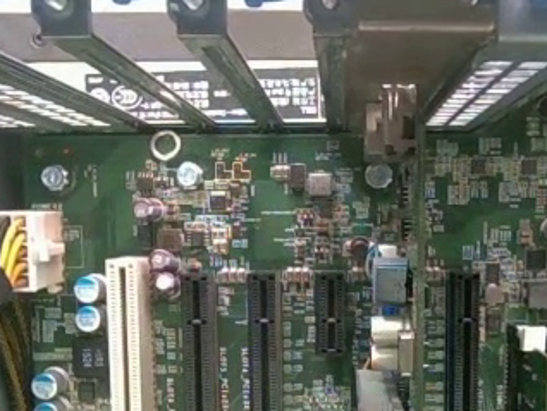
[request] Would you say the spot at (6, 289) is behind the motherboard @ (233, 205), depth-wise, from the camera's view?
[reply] nope
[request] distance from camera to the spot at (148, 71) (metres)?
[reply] around 0.138 m
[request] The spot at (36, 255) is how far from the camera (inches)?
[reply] around 7.8 in
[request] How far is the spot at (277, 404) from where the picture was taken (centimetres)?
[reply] around 21.1 cm
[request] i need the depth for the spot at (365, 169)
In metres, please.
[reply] around 0.210 m
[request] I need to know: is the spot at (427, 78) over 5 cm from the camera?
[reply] yep
